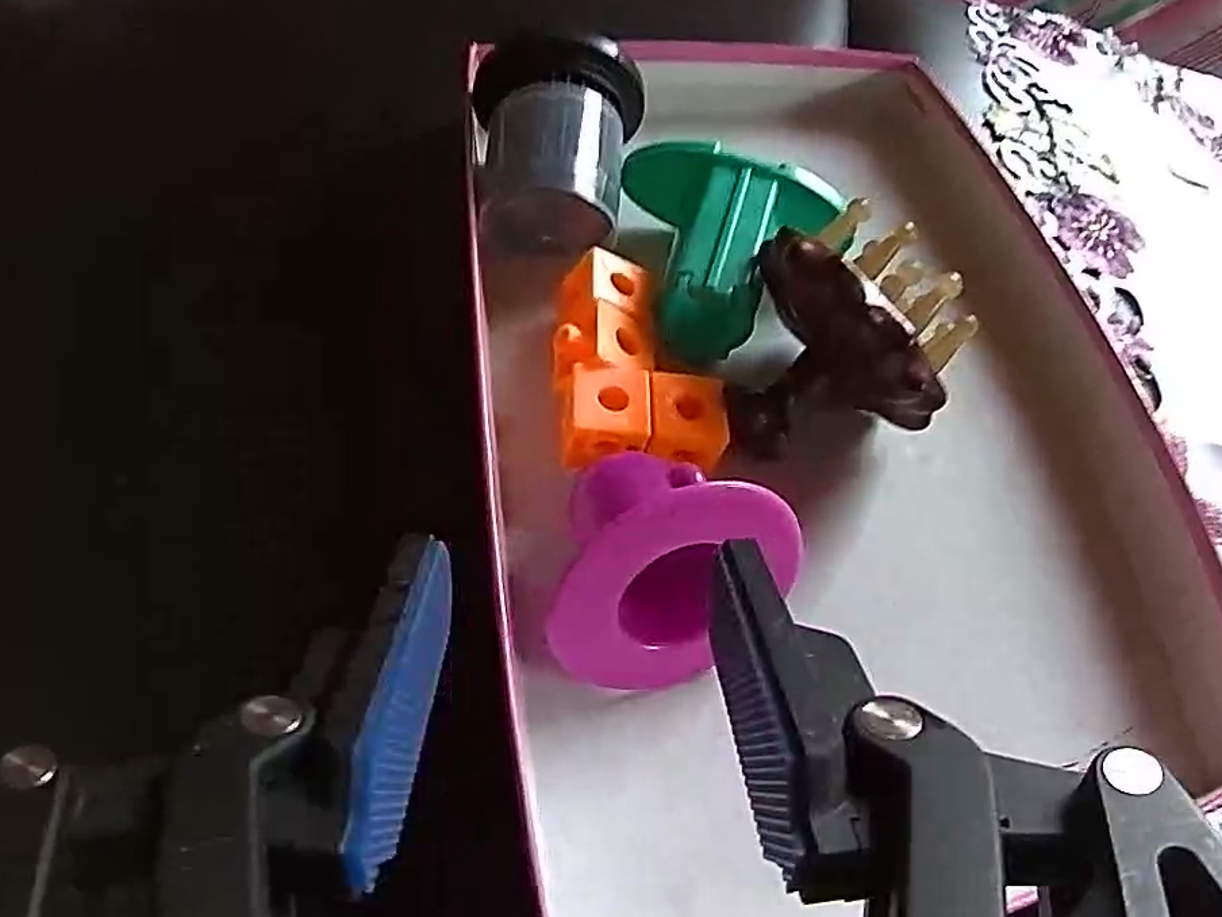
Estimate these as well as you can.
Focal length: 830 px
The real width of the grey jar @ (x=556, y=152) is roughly 4.3 cm.
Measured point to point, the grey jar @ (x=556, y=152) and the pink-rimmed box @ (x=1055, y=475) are 18.1 cm apart.
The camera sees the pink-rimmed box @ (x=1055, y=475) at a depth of 22.2 cm.
